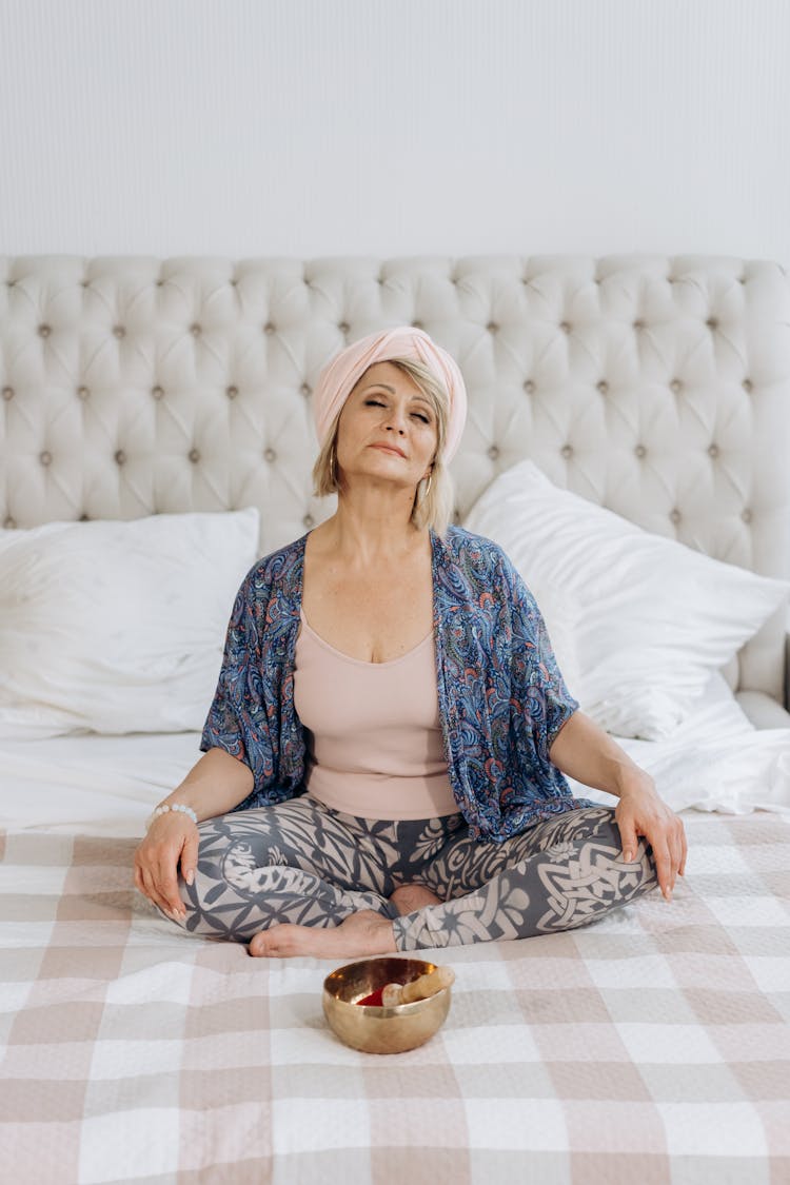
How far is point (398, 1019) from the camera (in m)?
1.246
